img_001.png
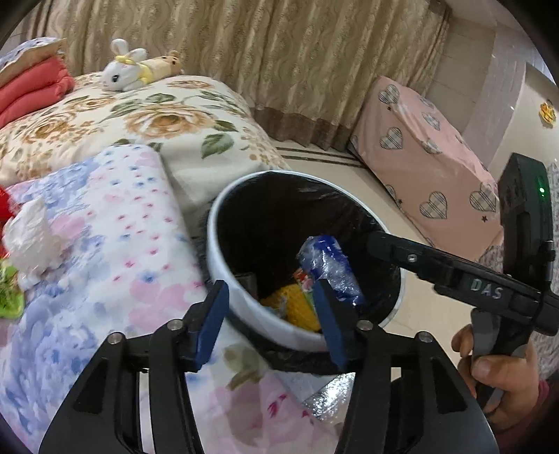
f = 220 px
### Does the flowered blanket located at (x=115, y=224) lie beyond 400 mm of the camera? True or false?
False.

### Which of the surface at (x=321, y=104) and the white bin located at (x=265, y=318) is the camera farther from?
The surface at (x=321, y=104).

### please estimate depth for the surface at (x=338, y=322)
Approx. 80 mm.

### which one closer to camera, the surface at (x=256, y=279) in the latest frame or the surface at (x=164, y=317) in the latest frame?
The surface at (x=164, y=317) in the latest frame.

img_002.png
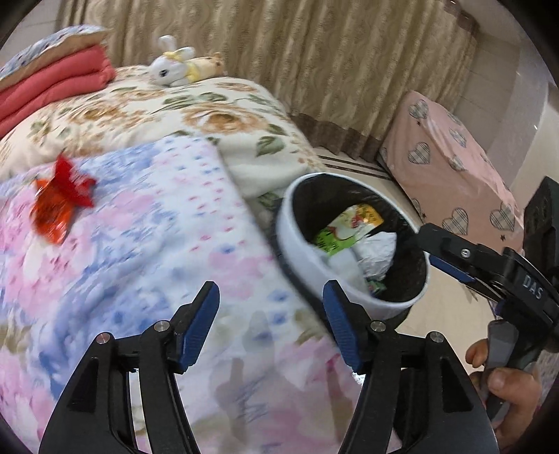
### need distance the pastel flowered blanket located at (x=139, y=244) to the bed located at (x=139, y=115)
Approx. 381 mm.

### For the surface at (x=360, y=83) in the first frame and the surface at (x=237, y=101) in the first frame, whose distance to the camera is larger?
The surface at (x=360, y=83) in the first frame.

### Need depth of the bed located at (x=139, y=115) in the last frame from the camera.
Approx. 382 mm.

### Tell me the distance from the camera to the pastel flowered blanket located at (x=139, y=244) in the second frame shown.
Approx. 185 mm.

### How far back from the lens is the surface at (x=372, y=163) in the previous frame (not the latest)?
Approx. 1523 mm.

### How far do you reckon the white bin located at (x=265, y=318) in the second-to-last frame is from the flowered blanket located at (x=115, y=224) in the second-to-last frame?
Approx. 181 mm.

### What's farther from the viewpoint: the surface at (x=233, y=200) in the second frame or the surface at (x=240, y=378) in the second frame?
The surface at (x=233, y=200) in the second frame.

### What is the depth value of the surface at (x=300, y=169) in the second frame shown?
Approx. 431 mm.

